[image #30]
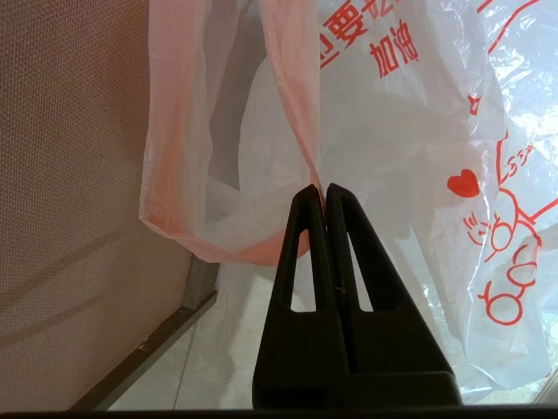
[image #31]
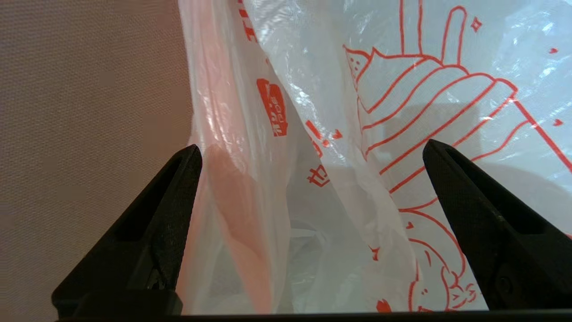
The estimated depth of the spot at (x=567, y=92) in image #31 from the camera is 20.1 cm.
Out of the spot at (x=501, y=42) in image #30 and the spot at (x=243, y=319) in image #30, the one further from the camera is the spot at (x=243, y=319) in image #30.
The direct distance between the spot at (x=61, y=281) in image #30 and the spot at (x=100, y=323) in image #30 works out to 5.5 cm.
